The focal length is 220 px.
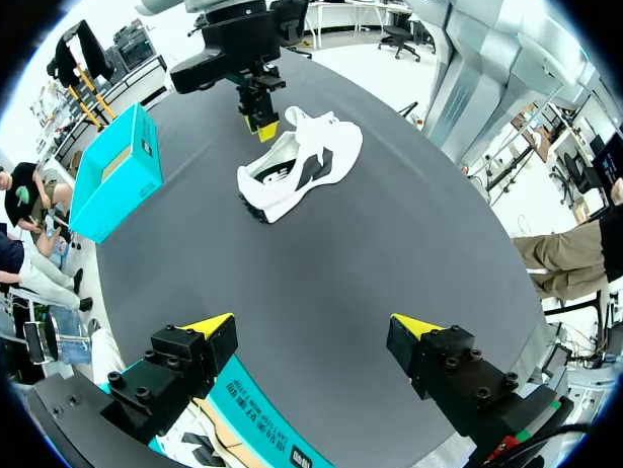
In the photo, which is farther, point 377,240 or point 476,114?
point 476,114

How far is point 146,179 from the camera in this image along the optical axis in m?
0.400

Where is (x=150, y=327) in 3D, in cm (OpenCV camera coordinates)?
(-34.9, 20.0, 33.2)

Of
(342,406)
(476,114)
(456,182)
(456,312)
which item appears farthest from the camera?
(476,114)

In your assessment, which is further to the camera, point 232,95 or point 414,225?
point 232,95

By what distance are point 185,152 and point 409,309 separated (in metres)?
0.654

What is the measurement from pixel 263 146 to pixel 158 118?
548mm

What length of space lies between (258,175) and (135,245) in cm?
36.7

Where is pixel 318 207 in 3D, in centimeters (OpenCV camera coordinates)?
(1.4, -5.2, 41.2)

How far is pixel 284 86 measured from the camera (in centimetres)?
16.9

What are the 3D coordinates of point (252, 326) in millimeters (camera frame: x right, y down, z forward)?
(-103, 161, 338)

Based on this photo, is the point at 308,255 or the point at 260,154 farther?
the point at 260,154

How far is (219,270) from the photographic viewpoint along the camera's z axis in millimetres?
374

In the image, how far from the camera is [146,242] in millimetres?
400

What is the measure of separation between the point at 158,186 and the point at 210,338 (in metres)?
0.544

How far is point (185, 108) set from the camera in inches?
22.68

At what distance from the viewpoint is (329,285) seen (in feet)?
1.181

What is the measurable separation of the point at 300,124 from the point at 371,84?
2055 mm

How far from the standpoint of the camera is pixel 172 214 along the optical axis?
0.421 meters

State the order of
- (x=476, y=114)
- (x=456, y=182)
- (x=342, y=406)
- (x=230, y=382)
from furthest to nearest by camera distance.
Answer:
(x=476, y=114) → (x=456, y=182) → (x=342, y=406) → (x=230, y=382)

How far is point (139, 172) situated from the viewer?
0.369 metres

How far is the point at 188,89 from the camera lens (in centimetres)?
14.3

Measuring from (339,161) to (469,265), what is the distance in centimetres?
35.1
